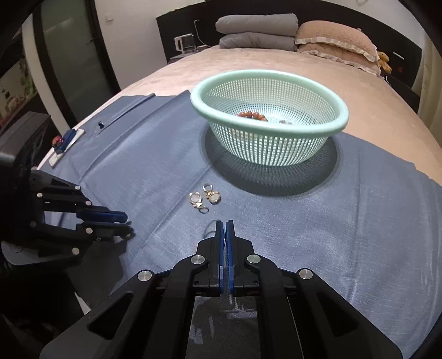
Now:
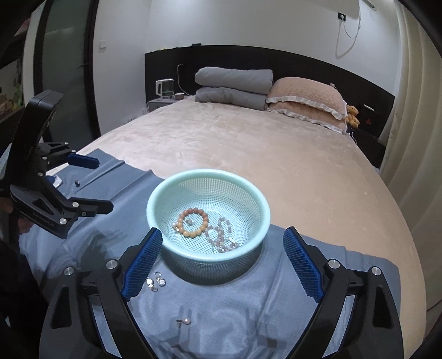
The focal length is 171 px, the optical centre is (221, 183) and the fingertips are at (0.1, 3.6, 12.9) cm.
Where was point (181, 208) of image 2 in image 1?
[231, 114]
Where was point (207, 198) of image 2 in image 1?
[260, 104]
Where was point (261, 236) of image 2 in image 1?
[340, 121]
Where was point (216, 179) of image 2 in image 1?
[271, 79]
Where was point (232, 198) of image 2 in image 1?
[292, 100]
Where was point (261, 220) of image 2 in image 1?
[336, 112]
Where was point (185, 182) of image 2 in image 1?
[233, 82]
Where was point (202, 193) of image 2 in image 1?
[254, 99]
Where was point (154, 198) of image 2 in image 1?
[199, 89]
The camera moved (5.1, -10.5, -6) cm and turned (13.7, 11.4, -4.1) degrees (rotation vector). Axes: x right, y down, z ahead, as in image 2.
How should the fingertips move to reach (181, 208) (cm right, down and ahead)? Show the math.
Same point in image 1: (231, 114)
Lens distortion: too large to triangulate
Depth ≈ 35.7 cm
Right of the camera ≈ -8.4 cm
Down from the camera ≈ 5.4 cm
From the fingertips = (right, down, depth) − fingertips = (-8.4, 5.4, 35.7) − (0.1, 3.6, 12.9) = (-8.5, 1.8, 22.8) cm
Between the fingers? no
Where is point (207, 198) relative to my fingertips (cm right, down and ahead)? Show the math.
Same point in image 1: (260, 104)
Lens distortion: too large to triangulate
Depth ≈ 38.0 cm
Right of the camera = (x − centre x) × depth / focal length = (207 − 221) × 38.0 / 171 = -3.1 cm
Down from the camera = (y − centre y) × depth / focal length = (198 − 183) × 38.0 / 171 = 3.3 cm
From the fingertips = (right, down, depth) − fingertips = (-3.1, 3.3, 38.0) − (0.1, 3.6, 12.9) = (-3.2, -0.3, 25.1) cm
Between the fingers? no
